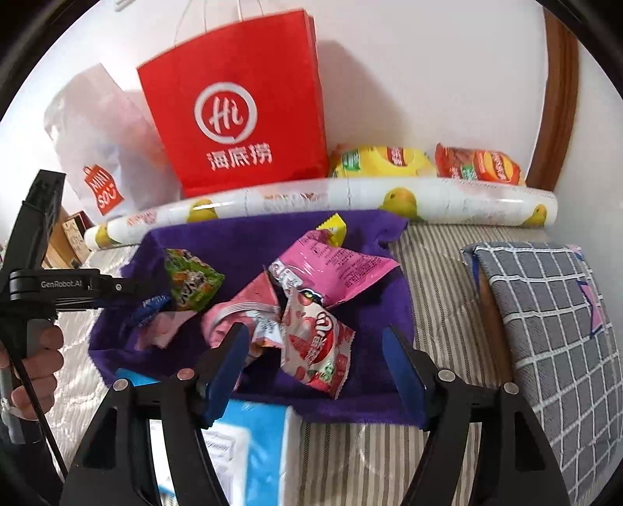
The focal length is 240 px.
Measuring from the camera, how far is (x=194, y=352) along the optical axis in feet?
0.662

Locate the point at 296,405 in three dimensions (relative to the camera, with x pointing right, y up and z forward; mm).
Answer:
(-14, -94, 141)

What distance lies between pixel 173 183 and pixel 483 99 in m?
0.562

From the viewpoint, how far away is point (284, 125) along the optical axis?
0.251 meters

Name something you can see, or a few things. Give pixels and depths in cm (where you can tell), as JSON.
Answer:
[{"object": "fruit-print roll", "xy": [351, 199], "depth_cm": 26.6}, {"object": "blue-and-white box", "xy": [253, 440], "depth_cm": 10.7}, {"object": "green packet", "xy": [191, 280], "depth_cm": 22.3}, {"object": "checked cushion", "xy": [545, 311]}, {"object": "red paper bag", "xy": [234, 105], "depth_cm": 22.7}, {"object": "red-and-white strawberry packet", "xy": [315, 350], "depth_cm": 16.9}]

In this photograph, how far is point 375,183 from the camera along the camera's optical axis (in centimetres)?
26.5

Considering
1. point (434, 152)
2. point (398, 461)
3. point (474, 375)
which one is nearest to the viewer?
point (398, 461)

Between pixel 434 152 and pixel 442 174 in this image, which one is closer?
pixel 442 174

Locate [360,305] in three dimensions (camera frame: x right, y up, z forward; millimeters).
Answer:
(40, -38, 217)

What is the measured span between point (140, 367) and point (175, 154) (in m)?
0.285

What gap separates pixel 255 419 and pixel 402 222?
0.219 m

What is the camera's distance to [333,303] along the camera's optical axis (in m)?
0.189

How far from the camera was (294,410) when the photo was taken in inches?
5.25

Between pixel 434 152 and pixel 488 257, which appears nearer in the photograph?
pixel 488 257

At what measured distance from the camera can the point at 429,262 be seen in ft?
0.842

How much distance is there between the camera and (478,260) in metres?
0.217

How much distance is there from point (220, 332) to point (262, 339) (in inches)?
1.30

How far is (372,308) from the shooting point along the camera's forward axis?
20.9 centimetres
